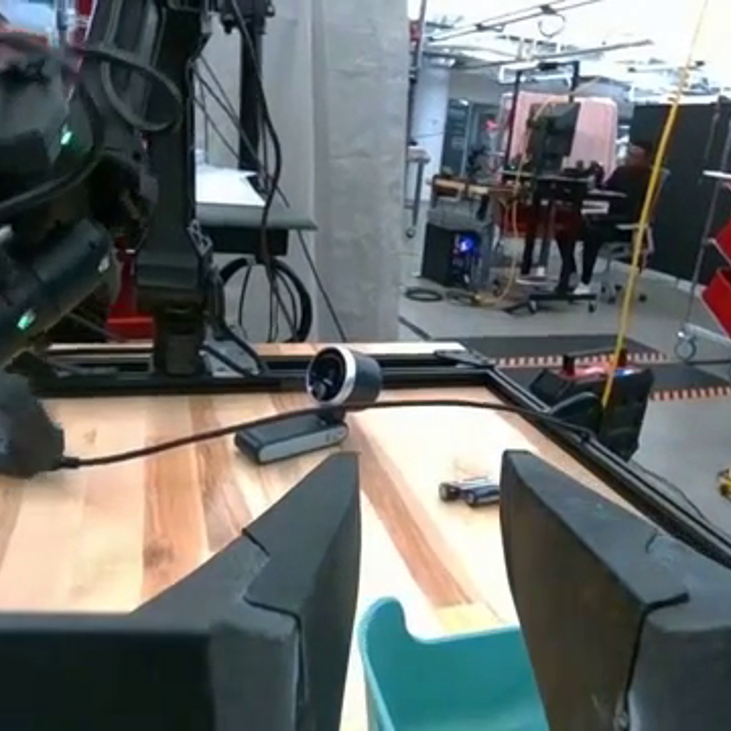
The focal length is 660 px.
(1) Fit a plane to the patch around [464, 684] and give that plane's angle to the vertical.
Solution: ~13 degrees
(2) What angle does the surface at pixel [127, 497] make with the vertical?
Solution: ~90 degrees
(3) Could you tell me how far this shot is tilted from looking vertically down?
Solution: ~70 degrees
